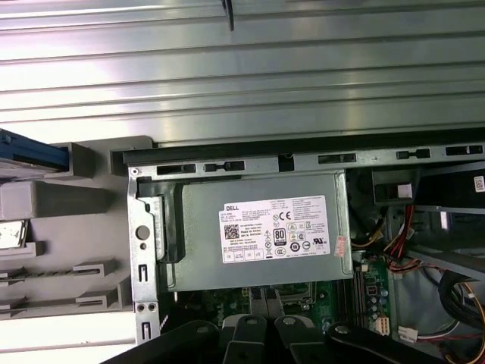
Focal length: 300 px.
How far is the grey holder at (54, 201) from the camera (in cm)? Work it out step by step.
Real span ≈ 2.9 cm
Opposite edges: (58, 184), (60, 216)
Span in the image = √((60 - 58)² + (216 - 184)²) = 32 px
Distance = focal length × real span / span in the image = 300 × 2.9 / 32 = 27.2 cm
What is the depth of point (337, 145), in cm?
20.9
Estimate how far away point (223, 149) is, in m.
0.21
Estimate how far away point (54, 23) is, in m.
0.38
